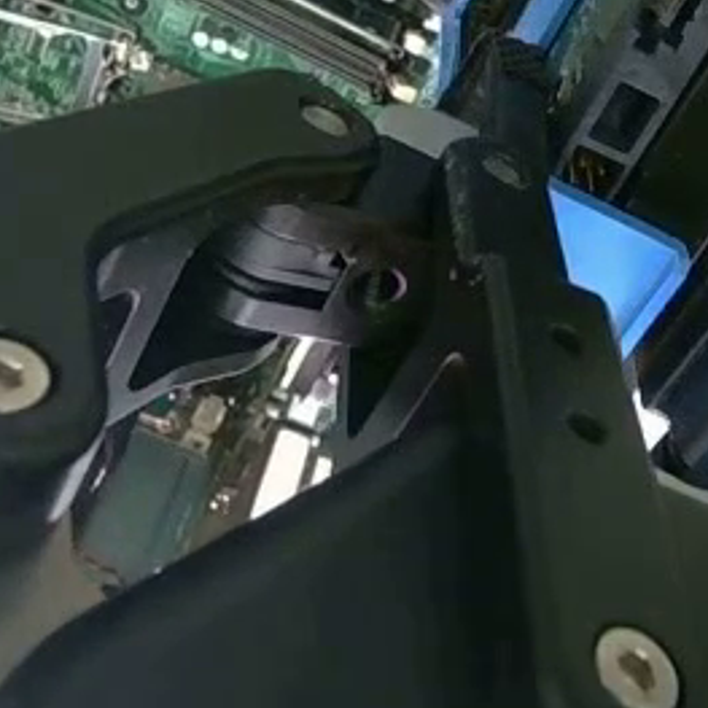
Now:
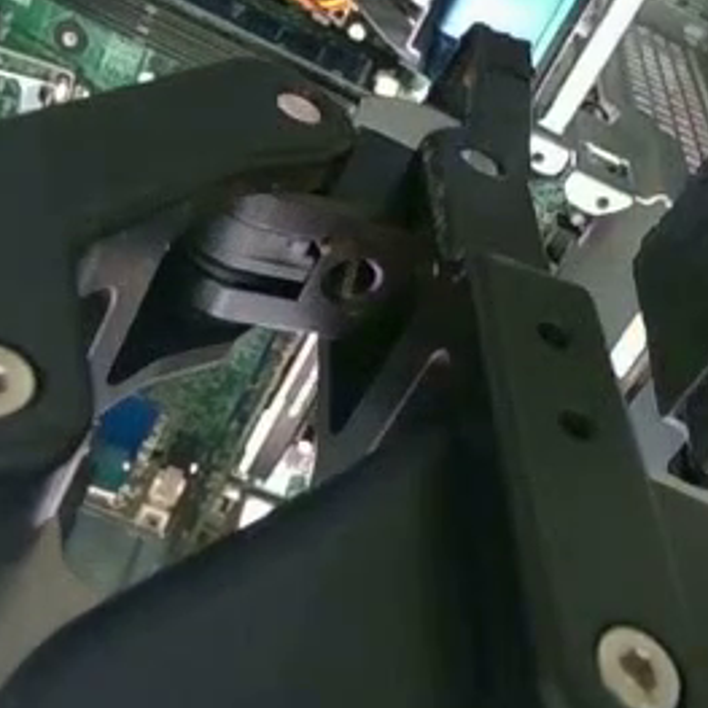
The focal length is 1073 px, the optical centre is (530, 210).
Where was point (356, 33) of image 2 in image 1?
out of view
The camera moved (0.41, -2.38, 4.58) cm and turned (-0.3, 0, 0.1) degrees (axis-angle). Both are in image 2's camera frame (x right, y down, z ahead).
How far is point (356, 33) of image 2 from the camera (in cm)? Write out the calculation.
Same point in image 1: out of view, so can't triangulate
Depth ≈ 35.8 cm
